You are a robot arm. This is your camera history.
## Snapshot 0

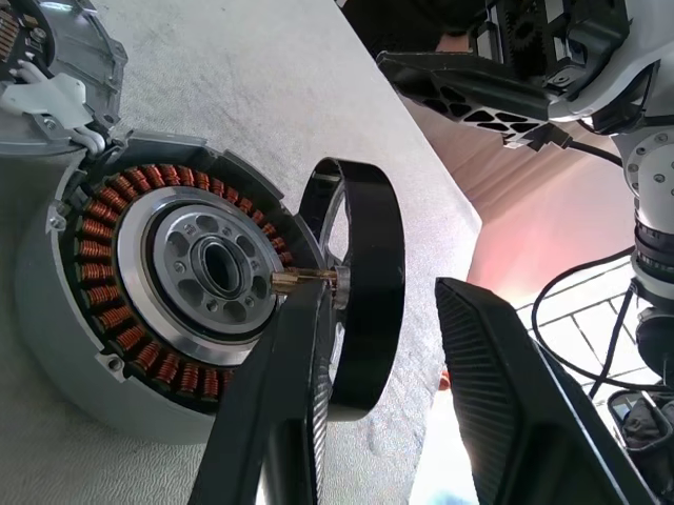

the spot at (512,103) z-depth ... 0.152m
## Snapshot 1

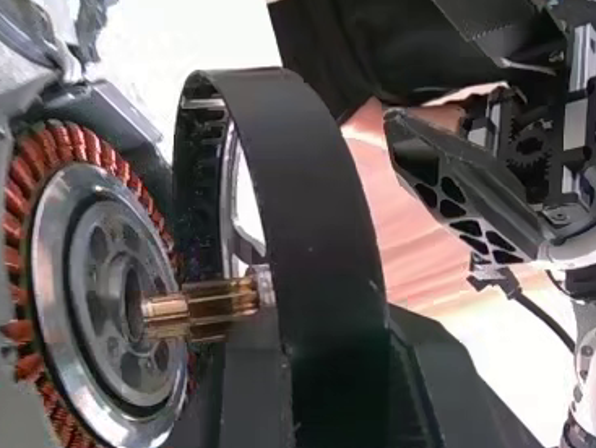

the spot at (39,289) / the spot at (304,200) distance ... 0.048m
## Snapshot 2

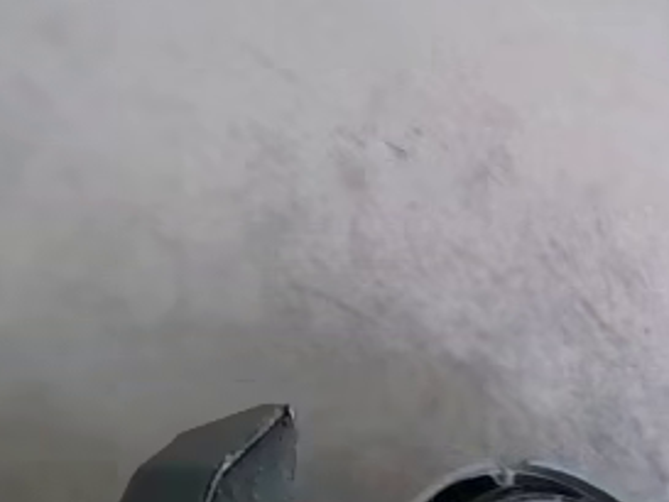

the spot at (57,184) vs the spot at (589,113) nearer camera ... the spot at (57,184)
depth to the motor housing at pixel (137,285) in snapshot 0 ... 0.109m
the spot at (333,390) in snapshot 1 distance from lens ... 0.080m
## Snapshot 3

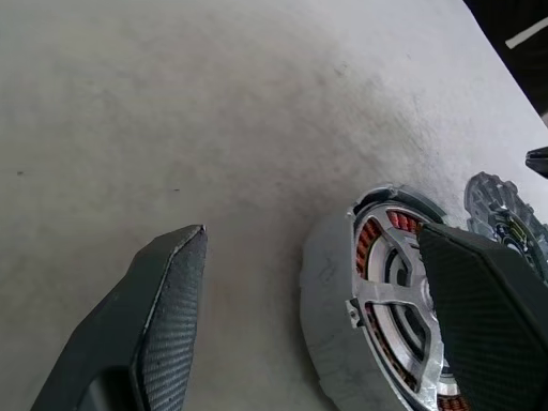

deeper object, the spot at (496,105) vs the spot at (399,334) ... the spot at (496,105)
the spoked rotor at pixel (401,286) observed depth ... 0.143m
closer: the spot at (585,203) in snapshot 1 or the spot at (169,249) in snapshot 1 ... the spot at (169,249) in snapshot 1
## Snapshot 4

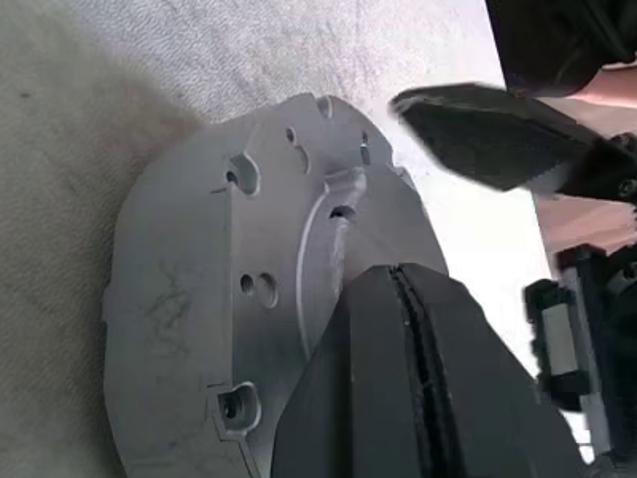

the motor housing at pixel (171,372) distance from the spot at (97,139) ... 0.049m
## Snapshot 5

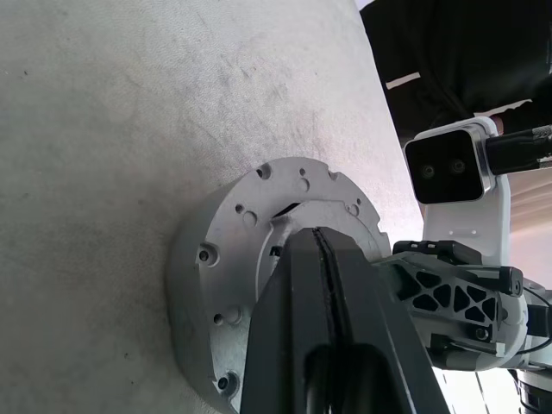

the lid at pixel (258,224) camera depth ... 0.114m
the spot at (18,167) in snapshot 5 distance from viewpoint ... 0.086m
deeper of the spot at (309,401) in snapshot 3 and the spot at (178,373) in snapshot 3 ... the spot at (309,401) in snapshot 3
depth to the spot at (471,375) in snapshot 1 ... 0.072m
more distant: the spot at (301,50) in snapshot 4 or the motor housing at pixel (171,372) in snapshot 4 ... the spot at (301,50) in snapshot 4
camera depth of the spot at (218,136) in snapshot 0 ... 0.220m
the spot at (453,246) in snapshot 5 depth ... 0.162m
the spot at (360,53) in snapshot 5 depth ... 0.483m
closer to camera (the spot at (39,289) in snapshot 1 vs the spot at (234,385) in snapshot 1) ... the spot at (234,385) in snapshot 1
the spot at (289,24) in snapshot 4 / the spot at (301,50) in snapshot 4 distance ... 0.009m
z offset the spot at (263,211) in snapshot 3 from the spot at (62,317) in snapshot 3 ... 0.058m
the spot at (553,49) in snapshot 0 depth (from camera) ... 0.152m
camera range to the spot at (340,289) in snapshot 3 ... 0.122m
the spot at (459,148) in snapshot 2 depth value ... 0.252m
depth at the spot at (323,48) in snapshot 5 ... 0.331m
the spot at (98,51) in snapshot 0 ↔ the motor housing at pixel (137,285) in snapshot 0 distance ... 0.081m
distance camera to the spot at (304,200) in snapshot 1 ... 0.087m
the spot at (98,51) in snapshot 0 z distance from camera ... 0.130m
